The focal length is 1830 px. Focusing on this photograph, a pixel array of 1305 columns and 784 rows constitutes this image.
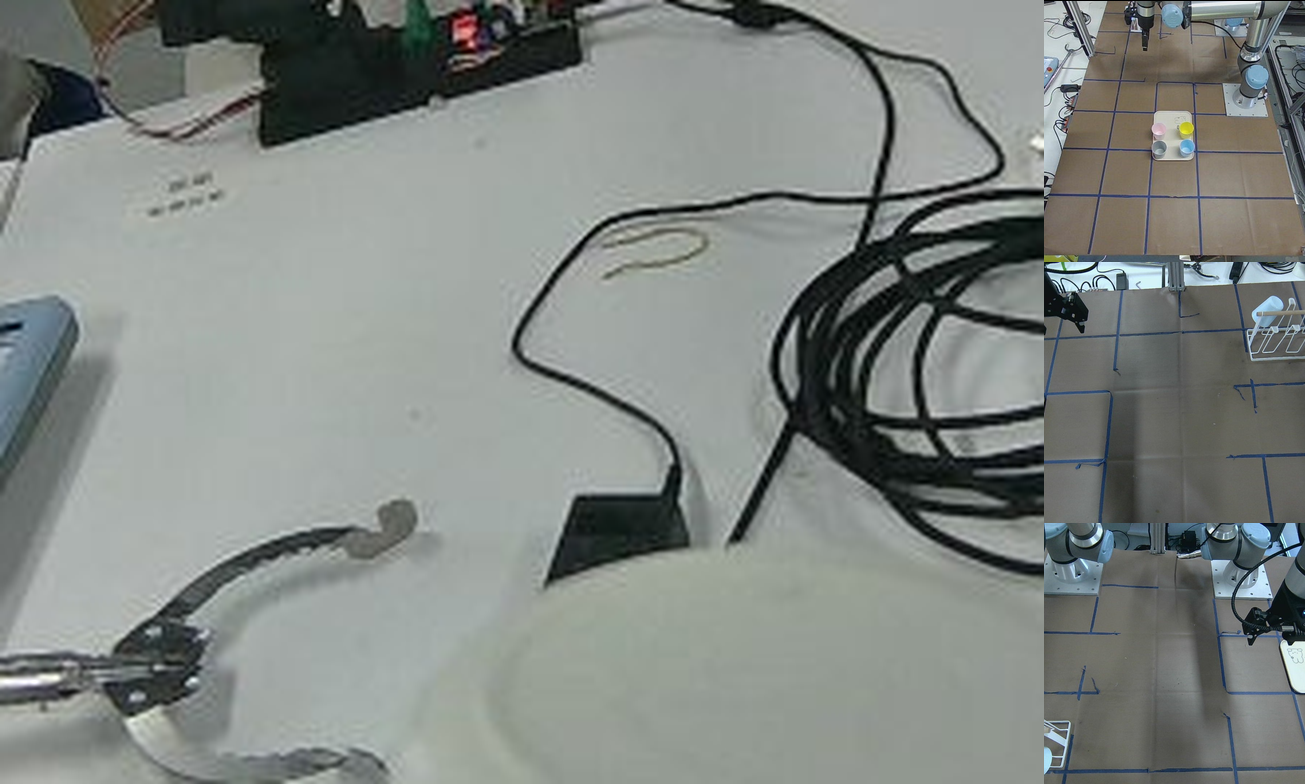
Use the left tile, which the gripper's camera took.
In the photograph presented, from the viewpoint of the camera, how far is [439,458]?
82.7 cm

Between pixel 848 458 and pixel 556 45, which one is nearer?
pixel 848 458

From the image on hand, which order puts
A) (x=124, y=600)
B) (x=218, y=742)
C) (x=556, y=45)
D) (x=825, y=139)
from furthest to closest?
(x=556, y=45), (x=825, y=139), (x=124, y=600), (x=218, y=742)

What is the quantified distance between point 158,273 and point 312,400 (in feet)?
0.564

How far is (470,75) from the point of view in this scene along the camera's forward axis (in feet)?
3.490

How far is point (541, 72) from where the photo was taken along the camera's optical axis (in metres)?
1.058

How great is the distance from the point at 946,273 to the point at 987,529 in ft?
0.489

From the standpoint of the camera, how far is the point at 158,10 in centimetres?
106.9

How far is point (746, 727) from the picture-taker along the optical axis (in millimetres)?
127

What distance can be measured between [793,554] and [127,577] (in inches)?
27.86

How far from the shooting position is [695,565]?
14.9 cm

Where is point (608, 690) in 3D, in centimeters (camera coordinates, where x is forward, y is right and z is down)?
(13.2, 0.6, 2.1)

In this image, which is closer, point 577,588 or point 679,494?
point 577,588

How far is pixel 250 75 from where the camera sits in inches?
45.39

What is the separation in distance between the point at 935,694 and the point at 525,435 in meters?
0.692

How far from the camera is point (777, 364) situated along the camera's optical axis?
0.800 m

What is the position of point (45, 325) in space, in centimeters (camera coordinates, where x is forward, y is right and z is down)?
(93.6, -23.8, -3.4)

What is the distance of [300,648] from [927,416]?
272mm

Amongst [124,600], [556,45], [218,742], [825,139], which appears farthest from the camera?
[556,45]

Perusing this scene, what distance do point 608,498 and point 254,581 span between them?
0.549 feet

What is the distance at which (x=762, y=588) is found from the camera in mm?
145

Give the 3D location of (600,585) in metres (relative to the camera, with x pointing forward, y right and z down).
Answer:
(0.146, 0.006, 0.015)
